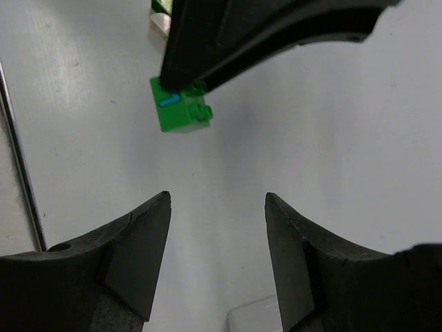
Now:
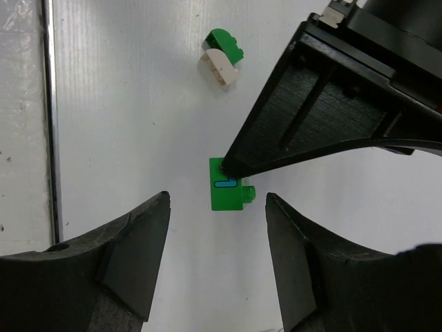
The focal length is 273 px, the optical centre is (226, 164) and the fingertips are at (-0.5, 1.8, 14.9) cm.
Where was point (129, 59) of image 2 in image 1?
[75, 40]
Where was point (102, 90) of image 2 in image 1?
[53, 76]
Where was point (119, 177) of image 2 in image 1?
[88, 161]
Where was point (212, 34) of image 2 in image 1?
[156, 0]
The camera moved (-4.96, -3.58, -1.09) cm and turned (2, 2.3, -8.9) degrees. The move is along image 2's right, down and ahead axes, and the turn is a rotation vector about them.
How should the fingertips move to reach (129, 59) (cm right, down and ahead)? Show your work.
Match in image 1: (75, 40)
Lens distortion: small
Corrected for the turn = (75, 40) rotated by (-2, -2.3, 8.9) degrees = (84, 26)
Parallax in x = 84 - 129 = -45 px
Pixels from centre = 84 - 226 = -142 px
Depth = (focal length * move right - pixels from centre * move ahead) / parallax = (273 * (-4.96) - (-142) * (-1.09)) / (-45) = (-1354.08 - 154.78) / (-45) = -1508.86 / (-45) = 33.5 cm
Right of the camera: about -12.1 cm
Down from the camera: about -13.0 cm
From the fingertips = (right, down, depth) - fingertips = (-12.1, -13.0, 33.5) - (-0.5, 1.8, 14.9) = (-11.6, -14.8, 18.6) cm
If I closed now, would that point be between the fingertips? no
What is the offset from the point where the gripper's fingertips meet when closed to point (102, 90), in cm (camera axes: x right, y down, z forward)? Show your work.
Match in image 1: (53, 76)
Lens distortion: small
Corrected for the turn = (53, 76) rotated by (-2, -2.3, 8.9) degrees = (55, 58)
Parallax in x = 55 - 102 = -47 px
Pixels from centre = 55 - 226 = -171 px
Depth = (focal length * move right - pixels from centre * move ahead) / parallax = (273 * (-4.96) - (-171) * (-1.09)) / (-47) = (-1354.08 - 186.39) / (-47) = -1540.47 / (-47) = 32.8 cm
Right of the camera: about -15.1 cm
Down from the camera: about -9.0 cm
From the fingertips = (right, down, depth) - fingertips = (-15.1, -9.0, 32.8) - (-0.5, 1.8, 14.9) = (-14.6, -10.8, 17.9) cm
If I closed now, would that point be between the fingertips? no
